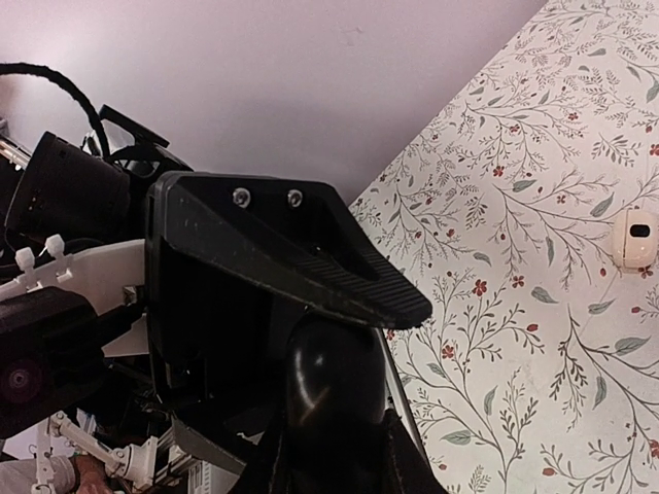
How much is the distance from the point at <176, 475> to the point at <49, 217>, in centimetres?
80.4 cm
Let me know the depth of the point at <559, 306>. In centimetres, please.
27.1 cm
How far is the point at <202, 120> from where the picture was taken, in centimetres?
59.8 cm
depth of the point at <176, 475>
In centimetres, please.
65.4 cm
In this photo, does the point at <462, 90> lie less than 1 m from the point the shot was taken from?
Yes
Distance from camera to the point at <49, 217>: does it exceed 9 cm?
Yes
